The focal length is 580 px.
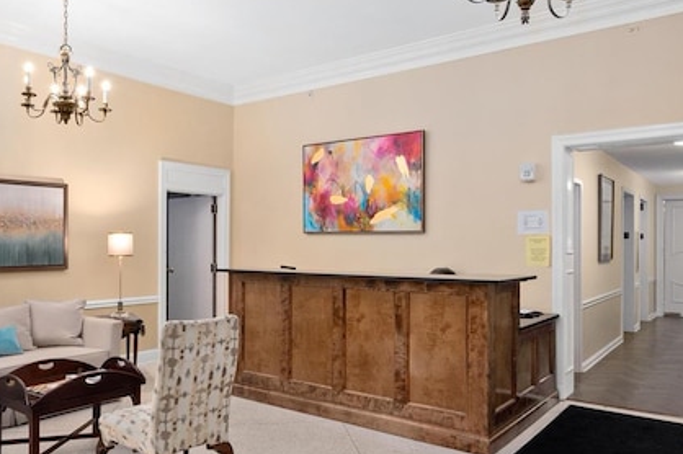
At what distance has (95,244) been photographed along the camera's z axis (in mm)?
5660

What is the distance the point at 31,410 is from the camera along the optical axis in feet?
10.0

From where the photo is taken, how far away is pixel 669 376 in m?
5.88

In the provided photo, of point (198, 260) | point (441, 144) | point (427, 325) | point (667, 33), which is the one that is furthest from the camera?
point (198, 260)

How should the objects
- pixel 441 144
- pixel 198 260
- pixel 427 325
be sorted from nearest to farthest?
pixel 427 325
pixel 441 144
pixel 198 260

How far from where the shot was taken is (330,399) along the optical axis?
4316 millimetres

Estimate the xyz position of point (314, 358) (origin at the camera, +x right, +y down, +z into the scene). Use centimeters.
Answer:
(-21, 102, 443)

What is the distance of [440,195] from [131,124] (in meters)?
3.28

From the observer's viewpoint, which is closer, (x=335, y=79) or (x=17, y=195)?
(x=17, y=195)

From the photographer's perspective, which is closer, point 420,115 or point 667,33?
point 667,33

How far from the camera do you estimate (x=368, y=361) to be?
414 cm

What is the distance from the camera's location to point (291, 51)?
5926 mm

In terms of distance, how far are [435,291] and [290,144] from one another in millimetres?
3446

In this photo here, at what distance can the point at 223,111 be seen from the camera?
712cm

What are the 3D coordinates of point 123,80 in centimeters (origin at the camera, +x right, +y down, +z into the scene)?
(-228, -152, 594)

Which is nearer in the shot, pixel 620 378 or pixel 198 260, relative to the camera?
pixel 620 378

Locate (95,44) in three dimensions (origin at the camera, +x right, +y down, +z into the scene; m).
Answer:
(-2.41, -1.78, 5.58)

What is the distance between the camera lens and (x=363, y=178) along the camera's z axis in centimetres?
612

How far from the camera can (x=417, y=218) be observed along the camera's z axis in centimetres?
573

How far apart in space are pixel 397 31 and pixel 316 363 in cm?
311

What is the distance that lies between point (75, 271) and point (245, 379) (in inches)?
82.0

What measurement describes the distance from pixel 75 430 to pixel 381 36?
4230 mm

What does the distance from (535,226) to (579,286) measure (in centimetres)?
135
